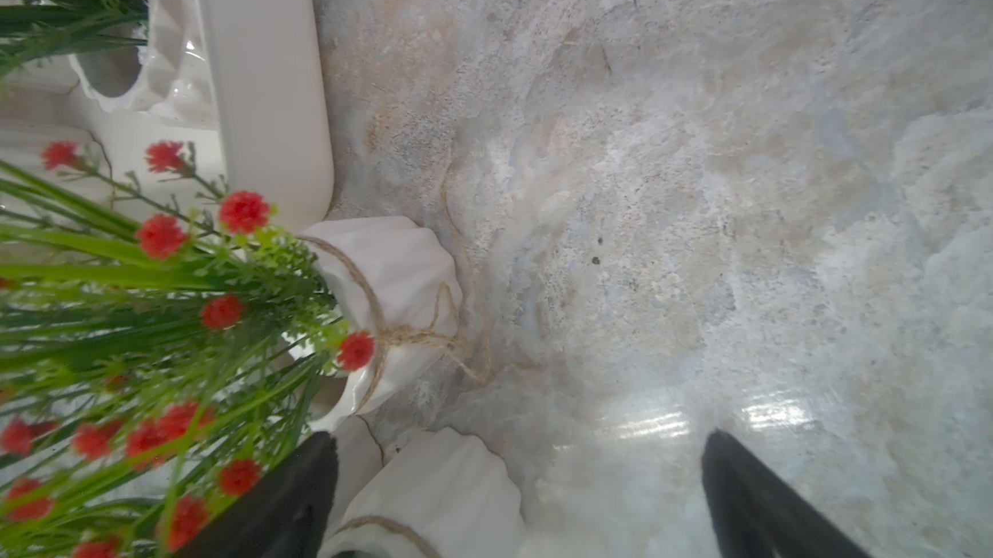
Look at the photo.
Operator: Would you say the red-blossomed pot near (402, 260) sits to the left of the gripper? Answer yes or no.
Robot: Yes.
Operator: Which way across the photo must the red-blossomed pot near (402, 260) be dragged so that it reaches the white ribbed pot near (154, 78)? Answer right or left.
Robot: Left.
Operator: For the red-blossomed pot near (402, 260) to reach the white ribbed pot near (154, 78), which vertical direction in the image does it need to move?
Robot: Up.
